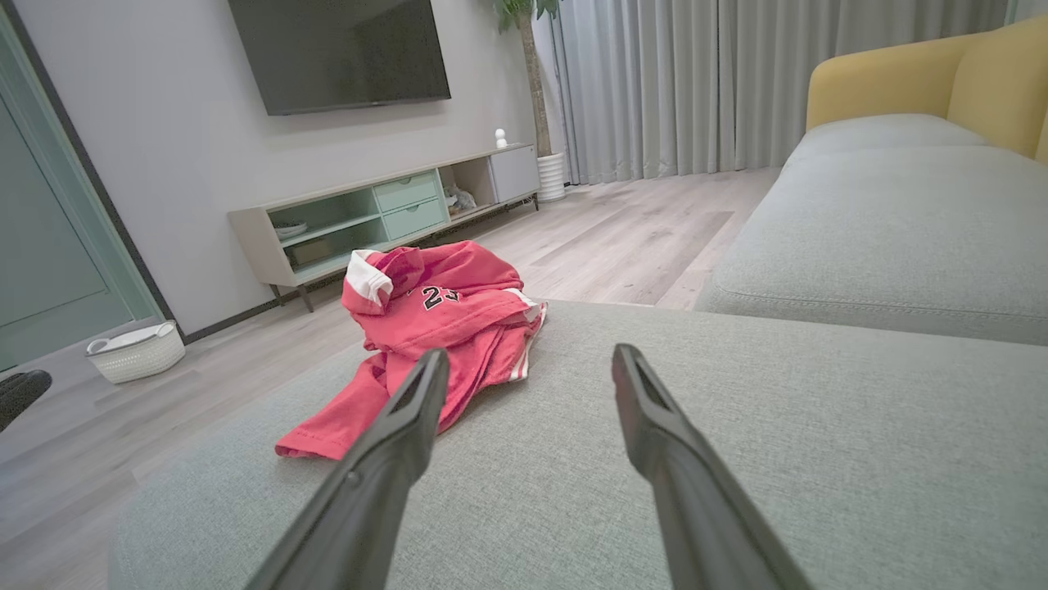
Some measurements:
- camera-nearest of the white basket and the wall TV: The white basket.
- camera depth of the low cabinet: 2.16 m.
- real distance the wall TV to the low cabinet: 0.90 m.
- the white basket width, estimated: 0.20 m.
